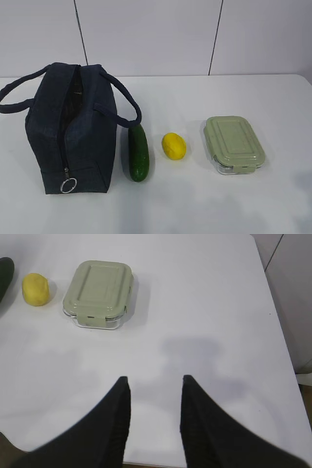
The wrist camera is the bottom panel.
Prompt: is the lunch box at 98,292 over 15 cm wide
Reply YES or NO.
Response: NO

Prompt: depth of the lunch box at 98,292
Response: 41.2 cm

